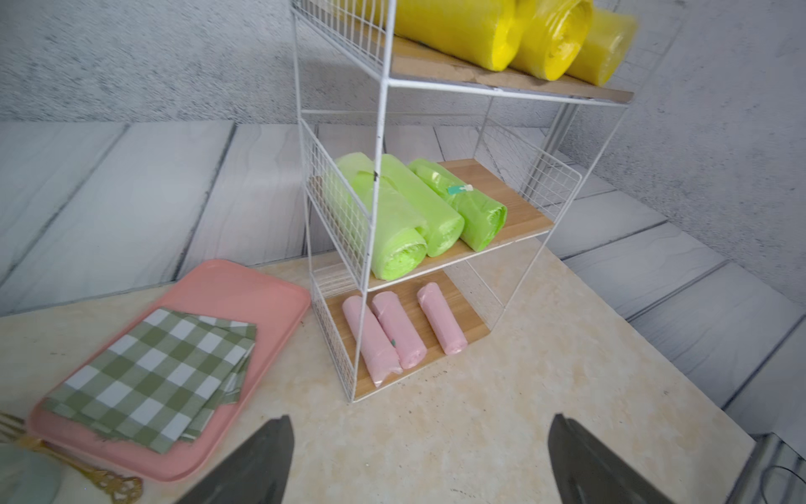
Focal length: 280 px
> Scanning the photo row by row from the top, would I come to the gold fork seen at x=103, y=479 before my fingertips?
No.
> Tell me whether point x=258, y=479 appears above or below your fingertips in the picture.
Below.
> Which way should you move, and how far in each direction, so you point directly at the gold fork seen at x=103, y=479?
Left by 13.4 in, then down by 9.6 in.
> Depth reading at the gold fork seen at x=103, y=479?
12.1 in.
